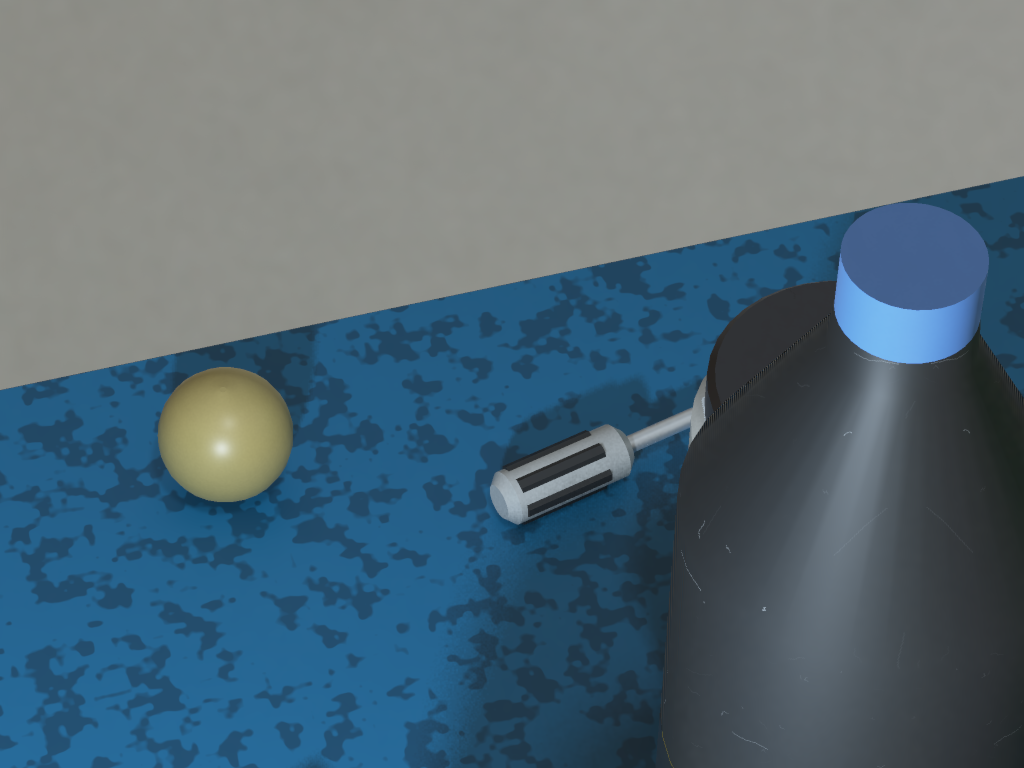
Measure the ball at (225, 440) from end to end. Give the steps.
Physical span ≈ 3.9 cm
Edges: (225, 367), (225, 501)
Span in pixels = 501 - 367 = 134 px
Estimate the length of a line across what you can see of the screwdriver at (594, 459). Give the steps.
Physical span ≈ 1.8 cm
Edges: (582, 431), (606, 487)
Span in pixels = √((606 - 582)² + (487 - 431)²) = 61 px
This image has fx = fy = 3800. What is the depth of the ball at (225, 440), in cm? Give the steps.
Depth = focal length · physical span / span in pixels = 3800 · 3.9 / 134 = 110.6 cm
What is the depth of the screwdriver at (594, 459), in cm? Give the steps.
Depth = focal length · physical span / span in pixels = 3800 · 1.8 / 61 = 112.1 cm
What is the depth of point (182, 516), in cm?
112.0
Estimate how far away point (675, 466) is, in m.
1.137
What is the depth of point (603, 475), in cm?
111.8
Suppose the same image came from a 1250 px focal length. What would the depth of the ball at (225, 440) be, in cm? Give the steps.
Depth = focal length · physical span / span in pixels = 1250 · 3.9 / 134 = 36.4 cm
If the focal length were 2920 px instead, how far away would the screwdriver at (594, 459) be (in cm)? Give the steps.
Depth = focal length · physical span / span in pixels = 2920 · 1.8 / 61 = 86.2 cm
